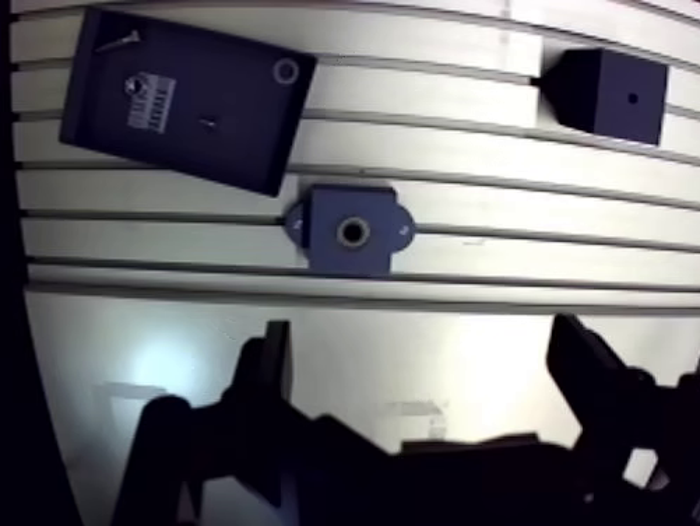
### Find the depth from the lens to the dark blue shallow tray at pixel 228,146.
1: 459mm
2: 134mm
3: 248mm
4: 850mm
1: 459mm

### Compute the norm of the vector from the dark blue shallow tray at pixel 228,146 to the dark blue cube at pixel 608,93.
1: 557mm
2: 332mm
2: 332mm

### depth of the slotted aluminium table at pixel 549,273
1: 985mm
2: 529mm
2: 529mm

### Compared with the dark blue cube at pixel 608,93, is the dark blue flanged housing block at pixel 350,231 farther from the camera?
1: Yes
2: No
1: Yes

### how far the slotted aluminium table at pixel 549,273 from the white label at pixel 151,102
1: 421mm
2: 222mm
1: 421mm

